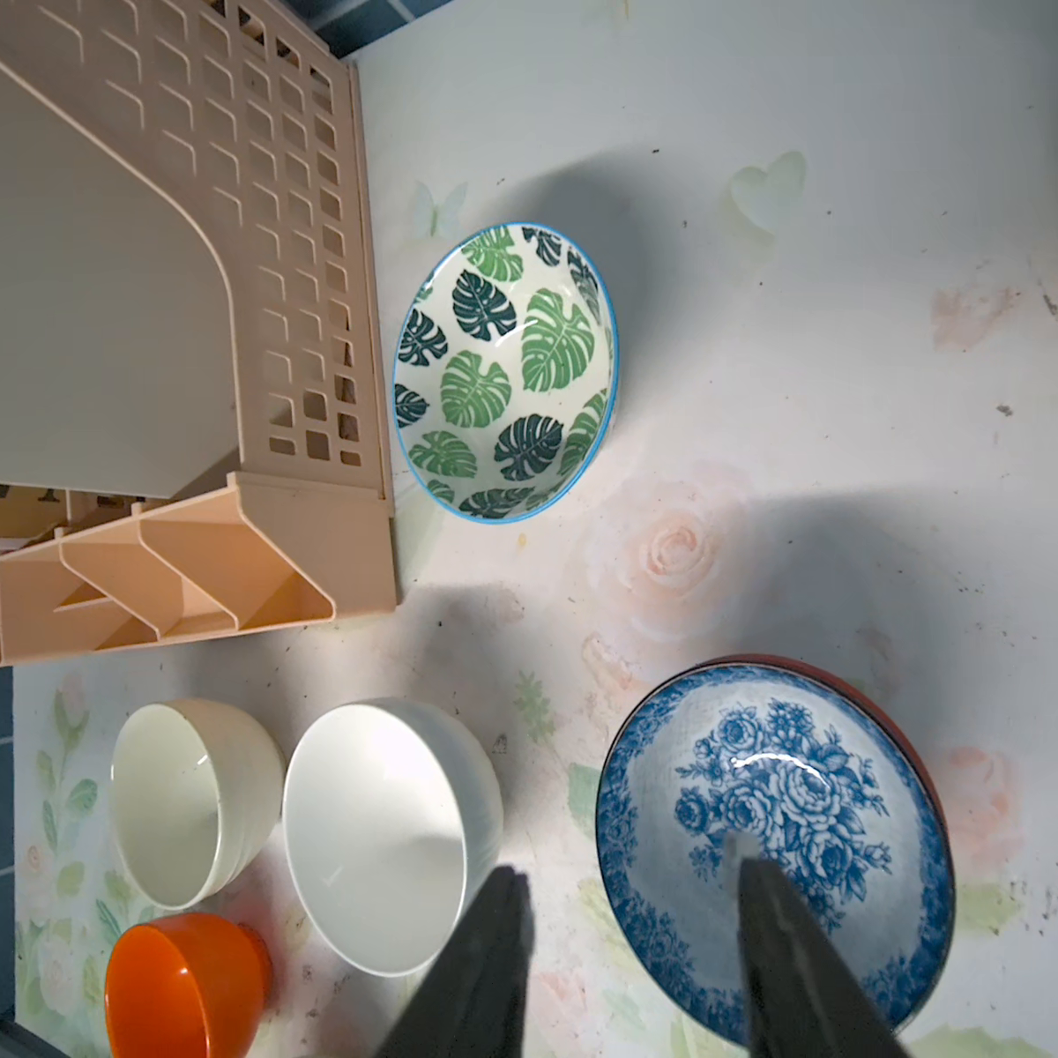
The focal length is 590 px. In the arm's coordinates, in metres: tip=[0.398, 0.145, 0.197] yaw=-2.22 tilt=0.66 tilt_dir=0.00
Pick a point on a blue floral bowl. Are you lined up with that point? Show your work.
Blue floral bowl: at (753, 747)
Spot straight below the gripper: (785, 705)
Error right in the picture ≈ -0.015 m
Error up in the picture ≈ -0.019 m
Picture right, in the arm's axes = (cos(yaw), sin(yaw)) = (cos(-2.22), sin(-2.22)) = (-0.605, -0.797)
Picture up, in the arm's axes = (-sin(yaw), cos(yaw)) = (0.797, -0.605)
Move = error right · picture right + error up · picture up = -0.015 · (-0.605, -0.797) + (-0.019) · (0.797, -0.605) = (-0.006, 0.023) m
New position = tip + move = (0.398, 0.145) + (-0.006, 0.023) = (0.392, 0.168) m
Length of the move = √((-0.006)² + 0.023²) = 0.024 m
Lined up (within 0.02 m)? 0.024 ≥ 0.02, so no
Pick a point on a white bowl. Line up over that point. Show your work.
White bowl: at (394, 806)
Spot straight below the gripper: (785, 705)
Error right in the picture ≈ -0.217 m
Error up in the picture ≈ -0.075 m
Picture right, in the arm's axes = (cos(yaw), sin(yaw)) = (cos(-2.22), sin(-2.22)) = (-0.605, -0.797)
Picture up, in the arm's axes = (-sin(yaw), cos(yaw)) = (0.797, -0.605)
Move = error right · picture right + error up · picture up = -0.217 · (-0.605, -0.797) + (-0.075) · (0.797, -0.605) = (0.072, 0.218) m
New position = tip + move = (0.398, 0.145) + (0.072, 0.218) = (0.470, 0.363) m
Length of the move = √(0.072² + 0.218²) = 0.230 m
Lined up already (within 0.02 m)? 0.230 ≥ 0.02, so no
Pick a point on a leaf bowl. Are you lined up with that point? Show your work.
Leaf bowl: at (506, 368)
Spot straight below the gripper: (785, 705)
Error right in the picture ≈ -0.149 m
Error up in the picture ≈ 0.150 m
Picture right, in the arm's axes = (cos(yaw), sin(yaw)) = (cos(-2.22), sin(-2.22)) = (-0.605, -0.797)
Picture up, in the arm's axes = (-sin(yaw), cos(yaw)) = (0.797, -0.605)
Move = error right · picture right + error up · picture up = -0.149 · (-0.605, -0.797) + 0.150 · (0.797, -0.605) = (0.210, 0.028) m
New position = tip + move = (0.398, 0.145) + (0.210, 0.028) = (0.608, 0.173) m
Length of the move = √(0.210² + 0.028²) = 0.212 m
Lined up (within 0.02 m)? 0.212 ≥ 0.02, so no
